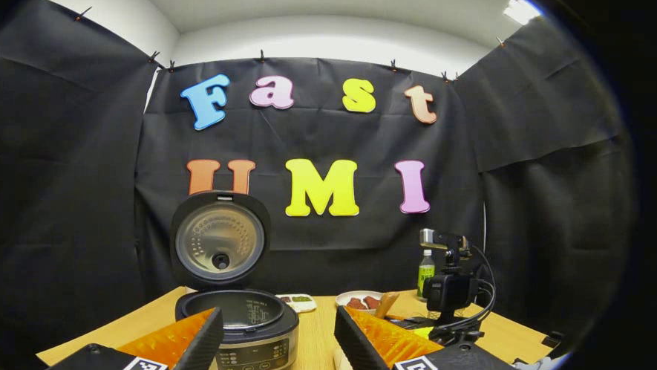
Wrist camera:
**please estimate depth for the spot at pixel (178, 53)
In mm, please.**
It's roughly 1243 mm from the lens.

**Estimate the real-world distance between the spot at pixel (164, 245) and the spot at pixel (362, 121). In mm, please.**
Somewhere around 1161 mm.

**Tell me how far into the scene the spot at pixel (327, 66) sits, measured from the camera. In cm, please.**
121.8 cm from the camera.

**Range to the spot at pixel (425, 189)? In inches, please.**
About 42.9 in from the camera.

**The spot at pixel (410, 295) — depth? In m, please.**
It's about 0.790 m away.

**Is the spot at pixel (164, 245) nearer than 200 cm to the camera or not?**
yes

